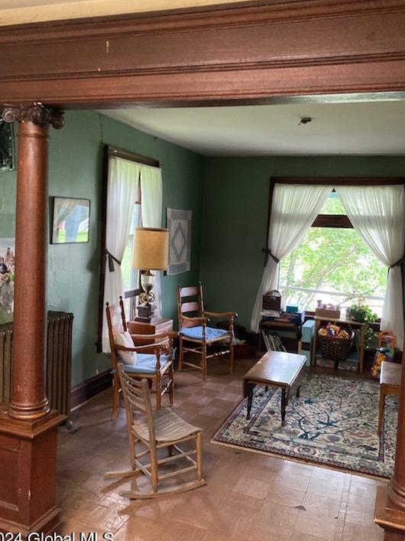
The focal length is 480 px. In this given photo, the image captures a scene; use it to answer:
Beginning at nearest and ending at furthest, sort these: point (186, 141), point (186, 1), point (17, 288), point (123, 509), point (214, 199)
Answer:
point (186, 1)
point (17, 288)
point (123, 509)
point (186, 141)
point (214, 199)

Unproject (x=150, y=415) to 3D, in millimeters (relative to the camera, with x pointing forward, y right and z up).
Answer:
(2961, -314, -883)

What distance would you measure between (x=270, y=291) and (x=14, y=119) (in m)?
4.93

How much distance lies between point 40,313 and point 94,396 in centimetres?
246

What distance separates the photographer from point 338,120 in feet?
14.5

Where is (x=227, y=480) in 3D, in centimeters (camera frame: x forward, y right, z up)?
(339, 17, -146)

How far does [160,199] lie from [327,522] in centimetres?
392

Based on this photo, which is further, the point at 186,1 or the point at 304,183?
the point at 304,183

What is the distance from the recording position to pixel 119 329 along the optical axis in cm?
454

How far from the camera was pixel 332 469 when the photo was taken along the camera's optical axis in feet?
11.9

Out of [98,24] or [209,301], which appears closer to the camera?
[98,24]

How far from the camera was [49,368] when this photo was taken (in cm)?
375

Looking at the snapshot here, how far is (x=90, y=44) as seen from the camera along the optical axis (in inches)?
88.5

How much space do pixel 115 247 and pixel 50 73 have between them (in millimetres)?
2711

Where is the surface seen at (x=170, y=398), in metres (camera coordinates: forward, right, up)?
(4.70, -0.31, -1.23)

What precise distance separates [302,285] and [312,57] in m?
5.23

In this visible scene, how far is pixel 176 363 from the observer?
6.16m

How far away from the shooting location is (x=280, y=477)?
3486mm

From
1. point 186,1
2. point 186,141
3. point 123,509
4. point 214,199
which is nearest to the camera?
point 186,1

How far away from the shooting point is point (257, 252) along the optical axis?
23.1 ft

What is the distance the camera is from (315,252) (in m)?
6.84

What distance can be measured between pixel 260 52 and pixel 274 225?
16.2 ft

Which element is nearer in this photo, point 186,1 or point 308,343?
point 186,1
